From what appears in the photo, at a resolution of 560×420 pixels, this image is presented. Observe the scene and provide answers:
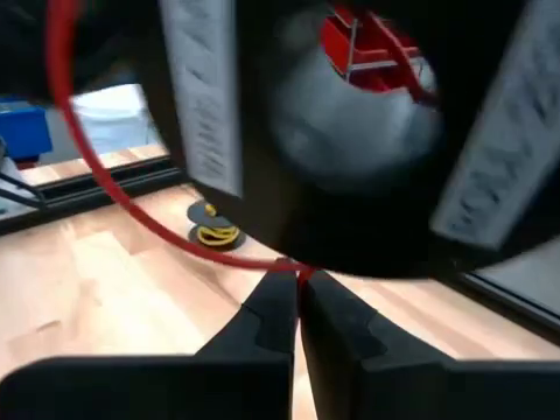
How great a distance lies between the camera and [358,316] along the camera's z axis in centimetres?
7.3

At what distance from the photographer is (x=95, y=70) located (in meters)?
0.076

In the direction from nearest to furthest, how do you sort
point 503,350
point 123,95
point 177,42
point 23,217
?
point 177,42, point 503,350, point 23,217, point 123,95

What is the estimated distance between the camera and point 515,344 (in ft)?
1.078

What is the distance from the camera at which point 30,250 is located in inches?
15.60

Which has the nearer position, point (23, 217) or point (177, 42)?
point (177, 42)

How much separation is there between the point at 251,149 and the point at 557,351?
1.228 ft

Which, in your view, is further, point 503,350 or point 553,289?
point 553,289

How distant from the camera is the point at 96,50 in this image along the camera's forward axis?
2.90 inches

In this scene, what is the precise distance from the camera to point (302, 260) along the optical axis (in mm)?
76

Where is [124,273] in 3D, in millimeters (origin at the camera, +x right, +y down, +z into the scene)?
(-158, 64, 375)

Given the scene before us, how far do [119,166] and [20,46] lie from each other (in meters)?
0.525

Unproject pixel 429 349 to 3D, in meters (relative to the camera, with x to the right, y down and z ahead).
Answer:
(0.024, 0.023, 0.062)

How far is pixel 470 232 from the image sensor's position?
0.058 meters

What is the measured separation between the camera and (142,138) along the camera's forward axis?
155.4 cm

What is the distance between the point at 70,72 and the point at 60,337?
29.4cm
